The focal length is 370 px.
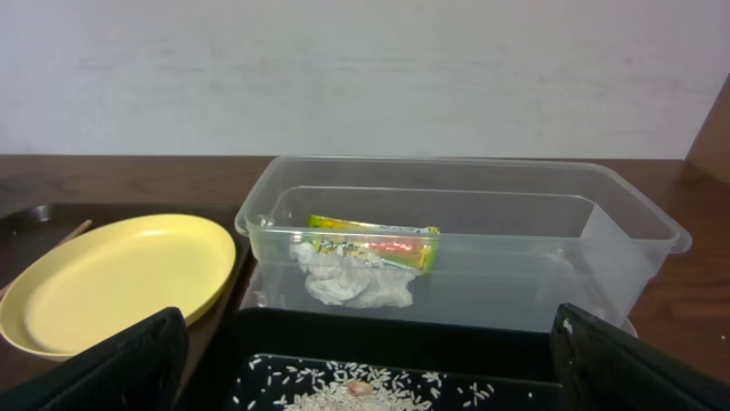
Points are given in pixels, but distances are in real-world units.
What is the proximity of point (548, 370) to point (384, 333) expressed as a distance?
0.384 ft

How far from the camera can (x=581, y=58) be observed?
0.535m

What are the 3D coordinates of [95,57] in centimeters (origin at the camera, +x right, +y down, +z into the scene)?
(-39.3, -21.5, 54.0)

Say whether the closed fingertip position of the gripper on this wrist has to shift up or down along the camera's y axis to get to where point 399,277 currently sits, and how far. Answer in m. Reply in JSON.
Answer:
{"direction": "down", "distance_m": 0.022}

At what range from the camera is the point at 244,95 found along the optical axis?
0.567m

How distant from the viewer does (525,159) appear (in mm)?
618

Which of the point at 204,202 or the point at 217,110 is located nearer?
the point at 204,202

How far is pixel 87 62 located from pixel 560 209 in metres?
0.665

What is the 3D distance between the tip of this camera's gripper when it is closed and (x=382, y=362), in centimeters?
19.7

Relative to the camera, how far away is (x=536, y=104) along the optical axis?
57.0 cm

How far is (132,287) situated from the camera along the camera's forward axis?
34.1cm

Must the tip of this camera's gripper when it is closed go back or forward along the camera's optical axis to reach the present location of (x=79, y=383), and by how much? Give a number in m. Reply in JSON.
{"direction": "back", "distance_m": 0.033}

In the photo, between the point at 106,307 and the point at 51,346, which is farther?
the point at 106,307

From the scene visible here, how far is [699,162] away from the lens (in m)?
0.592

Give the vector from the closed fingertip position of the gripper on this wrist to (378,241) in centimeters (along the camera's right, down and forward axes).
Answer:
(1.2, -0.8, 16.6)

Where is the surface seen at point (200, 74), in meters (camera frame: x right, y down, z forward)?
(-0.242, -0.194, 0.552)

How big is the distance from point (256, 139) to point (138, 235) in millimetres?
258

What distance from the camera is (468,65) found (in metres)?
0.543

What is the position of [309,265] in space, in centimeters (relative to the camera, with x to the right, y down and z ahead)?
(-4.0, 4.7, 28.4)

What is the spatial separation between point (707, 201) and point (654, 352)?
605mm

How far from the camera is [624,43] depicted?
0.525m

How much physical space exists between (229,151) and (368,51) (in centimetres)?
27.7

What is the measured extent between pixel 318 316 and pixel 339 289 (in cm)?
3.3

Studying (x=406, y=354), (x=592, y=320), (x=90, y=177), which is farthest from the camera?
(x=90, y=177)

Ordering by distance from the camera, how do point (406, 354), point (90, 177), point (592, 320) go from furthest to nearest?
point (90, 177) → point (406, 354) → point (592, 320)

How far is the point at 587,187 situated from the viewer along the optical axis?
345mm

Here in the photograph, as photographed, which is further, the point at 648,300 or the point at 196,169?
the point at 196,169
